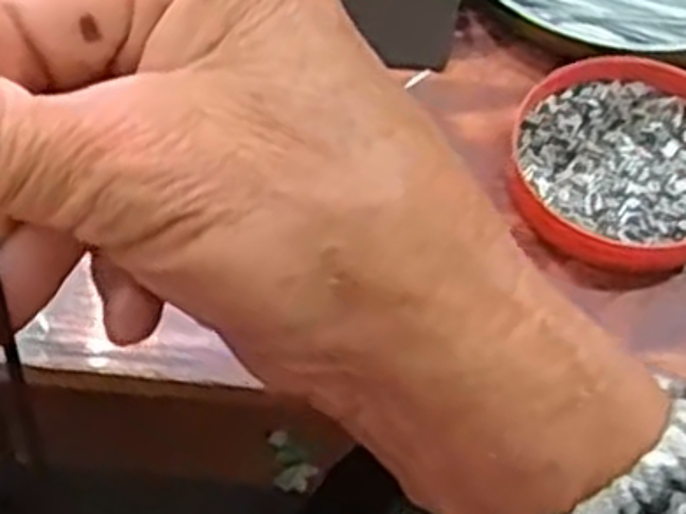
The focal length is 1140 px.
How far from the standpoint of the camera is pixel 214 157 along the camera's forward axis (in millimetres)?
177

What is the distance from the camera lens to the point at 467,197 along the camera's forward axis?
0.625 ft

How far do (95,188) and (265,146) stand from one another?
2.8 centimetres

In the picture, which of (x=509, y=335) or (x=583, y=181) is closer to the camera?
(x=509, y=335)

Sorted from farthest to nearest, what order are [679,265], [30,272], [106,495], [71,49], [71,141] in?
[106,495] → [679,265] → [30,272] → [71,49] → [71,141]

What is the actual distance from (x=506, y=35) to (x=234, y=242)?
305 mm

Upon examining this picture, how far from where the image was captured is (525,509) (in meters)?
0.201

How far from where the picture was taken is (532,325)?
0.627 ft

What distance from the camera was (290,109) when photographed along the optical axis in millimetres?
181

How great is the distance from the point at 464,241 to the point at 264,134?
0.037 m

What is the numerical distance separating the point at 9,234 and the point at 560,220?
0.237 metres

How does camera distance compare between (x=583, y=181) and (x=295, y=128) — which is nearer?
(x=295, y=128)

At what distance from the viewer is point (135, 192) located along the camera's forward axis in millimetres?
174

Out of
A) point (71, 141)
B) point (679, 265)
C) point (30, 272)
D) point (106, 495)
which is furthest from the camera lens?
point (106, 495)

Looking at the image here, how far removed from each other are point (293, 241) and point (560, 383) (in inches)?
2.01

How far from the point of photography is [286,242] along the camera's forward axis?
7.02 inches

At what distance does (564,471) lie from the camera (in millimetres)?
196

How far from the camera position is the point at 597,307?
0.396 m

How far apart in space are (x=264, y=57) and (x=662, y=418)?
92 mm

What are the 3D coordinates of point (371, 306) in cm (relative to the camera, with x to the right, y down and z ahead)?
(0.4, 0.8, 18.3)

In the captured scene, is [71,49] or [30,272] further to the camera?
[30,272]

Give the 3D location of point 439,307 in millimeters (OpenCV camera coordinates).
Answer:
(15, 8, 185)

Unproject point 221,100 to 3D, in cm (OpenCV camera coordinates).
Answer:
(-1.9, -2.5, 17.9)
